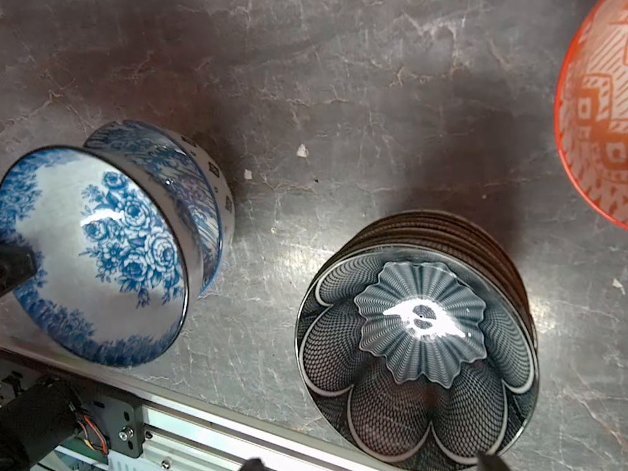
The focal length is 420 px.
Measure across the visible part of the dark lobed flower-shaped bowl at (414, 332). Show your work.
Physical span ≈ 11.5 cm
Edge pixels: (300, 371), (531, 318)
Span in the image = √((531 − 300)² + (371 − 318)²) = 237 px
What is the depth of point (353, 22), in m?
0.26
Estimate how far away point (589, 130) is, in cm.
22.3
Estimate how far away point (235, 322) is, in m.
0.36
